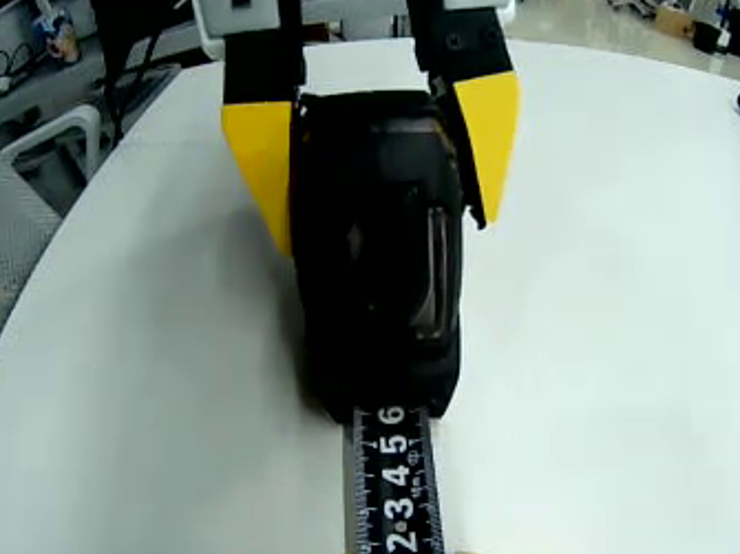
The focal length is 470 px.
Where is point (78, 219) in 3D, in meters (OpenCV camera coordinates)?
(-0.181, -0.041, 0.252)

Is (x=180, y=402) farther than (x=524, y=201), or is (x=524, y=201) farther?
(x=524, y=201)

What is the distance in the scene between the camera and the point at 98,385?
0.533ft

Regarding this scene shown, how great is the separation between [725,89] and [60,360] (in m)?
0.62

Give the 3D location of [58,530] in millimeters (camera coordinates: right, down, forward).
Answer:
(-111, 83, 119)

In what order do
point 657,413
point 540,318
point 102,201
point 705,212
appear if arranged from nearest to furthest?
point 657,413, point 540,318, point 705,212, point 102,201

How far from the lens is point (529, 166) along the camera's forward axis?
246 mm

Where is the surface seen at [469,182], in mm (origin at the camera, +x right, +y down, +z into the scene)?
(29, -29, 136)

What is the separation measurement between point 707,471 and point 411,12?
176mm

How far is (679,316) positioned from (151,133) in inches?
14.24

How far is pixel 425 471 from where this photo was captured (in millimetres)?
123

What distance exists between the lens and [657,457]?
0.12 metres

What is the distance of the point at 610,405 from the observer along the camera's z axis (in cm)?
14.1

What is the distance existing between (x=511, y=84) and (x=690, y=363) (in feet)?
0.41

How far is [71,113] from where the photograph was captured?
92.3 cm

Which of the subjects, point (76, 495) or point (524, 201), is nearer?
point (76, 495)

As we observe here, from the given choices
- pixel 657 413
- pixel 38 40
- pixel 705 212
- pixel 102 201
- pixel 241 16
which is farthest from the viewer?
pixel 38 40

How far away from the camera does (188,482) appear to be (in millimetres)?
133

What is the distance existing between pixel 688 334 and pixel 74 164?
143.6 cm

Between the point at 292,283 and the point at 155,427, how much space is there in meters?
0.08

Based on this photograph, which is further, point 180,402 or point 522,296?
point 522,296

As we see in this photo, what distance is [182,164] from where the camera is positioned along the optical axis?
279 mm

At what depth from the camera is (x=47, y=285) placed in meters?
0.21
